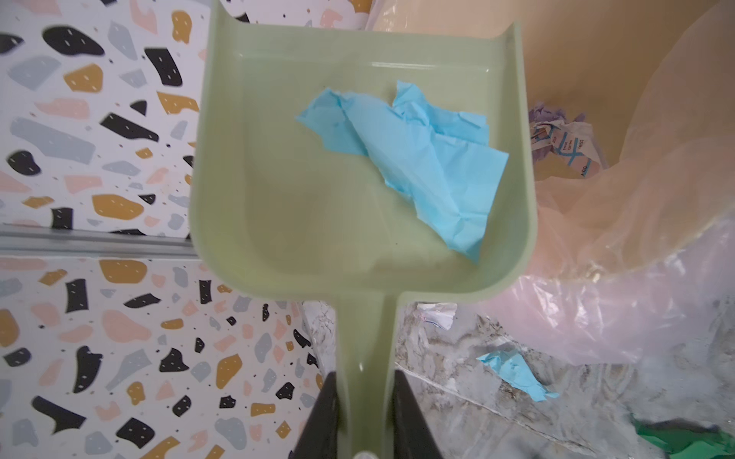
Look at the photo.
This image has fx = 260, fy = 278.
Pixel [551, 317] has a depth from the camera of 111 mm.
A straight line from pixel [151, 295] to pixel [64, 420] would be 190 mm long.
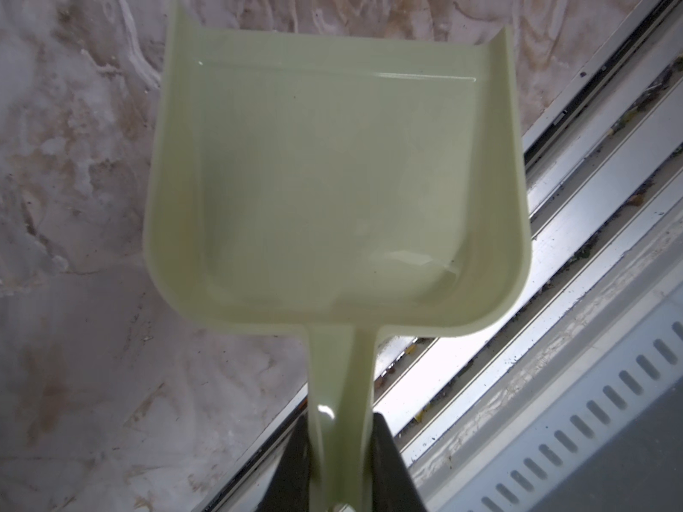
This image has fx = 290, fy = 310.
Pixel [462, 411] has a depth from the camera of 156 mm.
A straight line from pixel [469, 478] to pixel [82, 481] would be 228 mm long.
